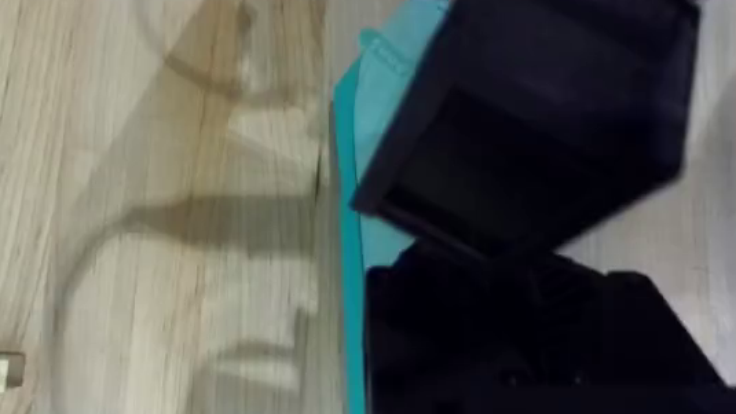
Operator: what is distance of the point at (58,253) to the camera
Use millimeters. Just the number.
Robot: 258
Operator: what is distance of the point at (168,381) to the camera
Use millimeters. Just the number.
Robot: 256
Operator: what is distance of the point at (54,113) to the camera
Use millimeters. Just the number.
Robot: 267
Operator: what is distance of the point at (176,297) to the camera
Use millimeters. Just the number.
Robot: 261
